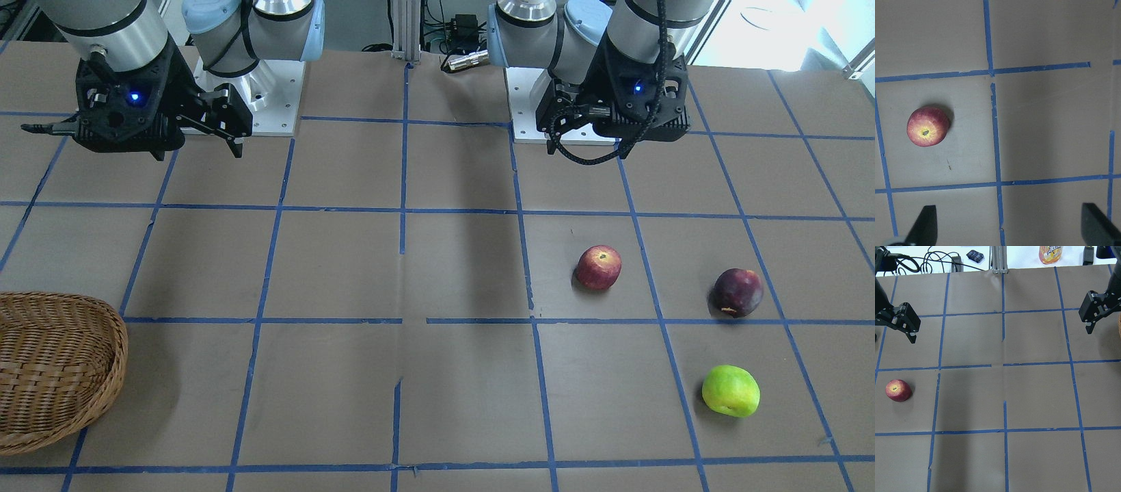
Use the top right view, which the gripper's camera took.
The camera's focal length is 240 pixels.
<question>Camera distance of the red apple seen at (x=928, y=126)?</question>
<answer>About 42.2 centimetres.</answer>
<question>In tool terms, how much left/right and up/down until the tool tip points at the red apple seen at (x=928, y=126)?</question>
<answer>12.3 centimetres to the left / 2.2 centimetres up.</answer>
